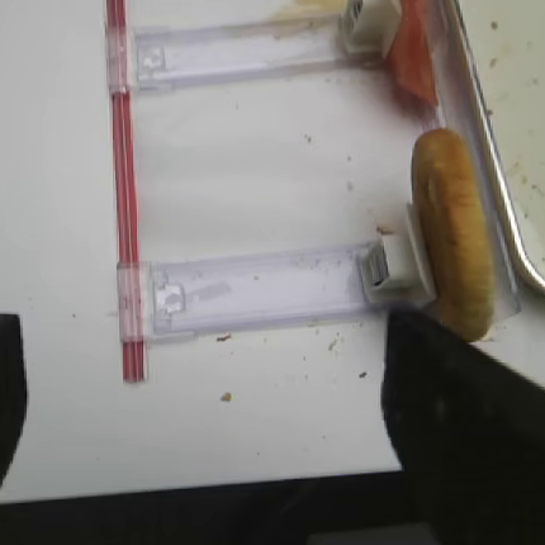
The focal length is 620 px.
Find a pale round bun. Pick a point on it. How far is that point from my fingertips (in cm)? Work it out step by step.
Where the fingertips would meet: pixel (205, 355), depth ~ 12.1 cm
Pale round bun: pixel (445, 186), depth ~ 23.1 cm
Forward = object depth - fingertip depth = 23.1 - 12.1 = 11.0 cm
Right of the fingertips ~ 9.0 cm
Down from the fingertips ~ -3.7 cm
Total distance = sqrt(forward**2 + right**2 + down**2) = sqrt(11.0**2 + 9.0**2 + (-3.7)**2) = 14.7 cm
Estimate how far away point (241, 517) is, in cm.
28.3
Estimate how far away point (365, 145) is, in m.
0.33
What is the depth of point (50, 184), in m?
0.33
